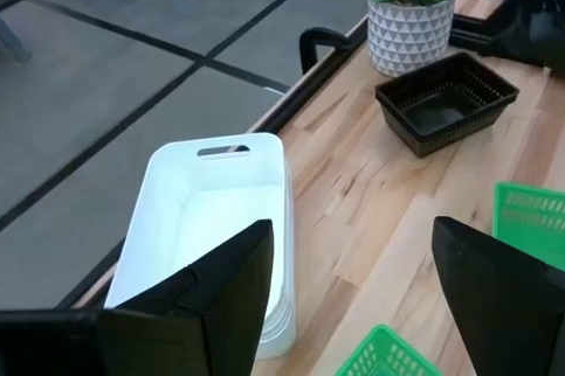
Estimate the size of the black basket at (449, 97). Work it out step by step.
Physical span: about 16.5 cm
Edge pixels: (389, 126), (499, 77)
Apparent span = sqrt((499 - 389)^2 + (126 - 77)^2) = 120 px
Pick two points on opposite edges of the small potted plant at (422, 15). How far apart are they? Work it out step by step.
Physical span: about 12.5 cm
Edge pixels: (369, 15), (453, 15)
Apparent span = 453 - 369 = 84 px
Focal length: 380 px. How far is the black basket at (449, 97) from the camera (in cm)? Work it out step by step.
Depth = focal length * physical span / apparent span = 380 * 16.5 / 120 = 52.2 cm
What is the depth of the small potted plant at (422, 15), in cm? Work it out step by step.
Depth = focal length * physical span / apparent span = 380 * 12.5 / 84 = 56.5 cm
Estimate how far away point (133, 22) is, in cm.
268.9
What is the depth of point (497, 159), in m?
0.505
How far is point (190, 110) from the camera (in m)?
2.001
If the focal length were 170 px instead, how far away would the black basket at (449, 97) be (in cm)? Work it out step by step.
Depth = focal length * physical span / apparent span = 170 * 16.5 / 120 = 23.4 cm
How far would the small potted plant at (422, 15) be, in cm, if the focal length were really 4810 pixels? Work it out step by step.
Depth = focal length * physical span / apparent span = 4810 * 12.5 / 84 = 715.8 cm
